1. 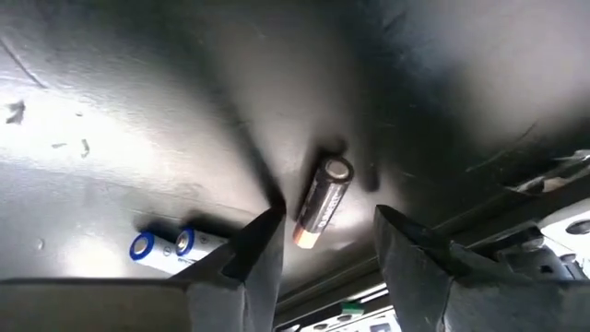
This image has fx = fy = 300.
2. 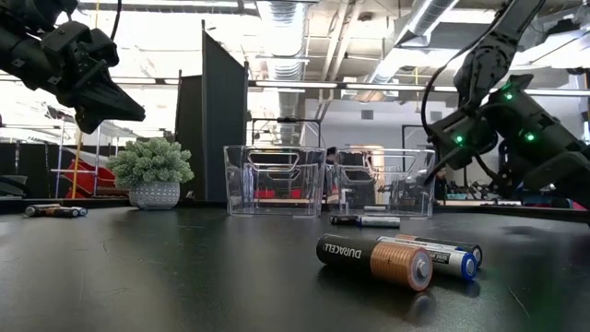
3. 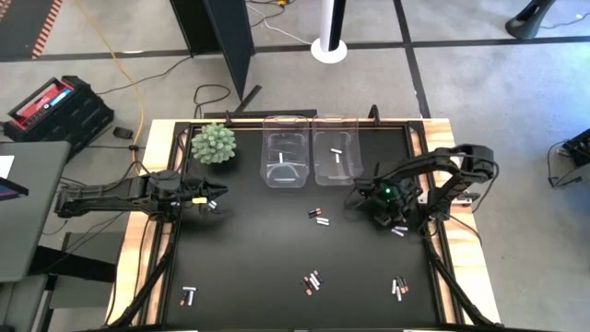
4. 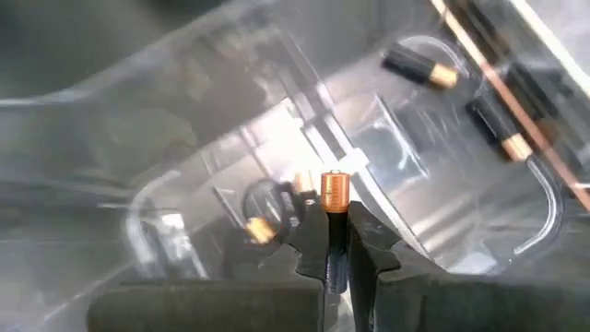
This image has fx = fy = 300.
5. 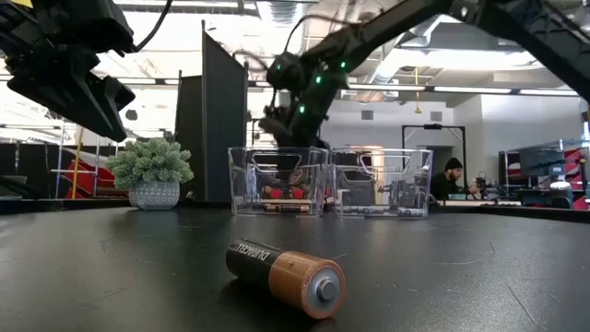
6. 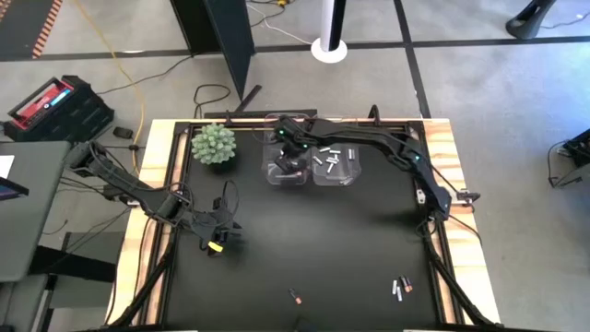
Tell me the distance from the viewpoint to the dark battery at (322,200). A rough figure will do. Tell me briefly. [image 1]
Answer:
0.09 metres from the camera.
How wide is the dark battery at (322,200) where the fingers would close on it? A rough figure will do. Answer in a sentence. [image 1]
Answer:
That'd be about 0.01 metres.
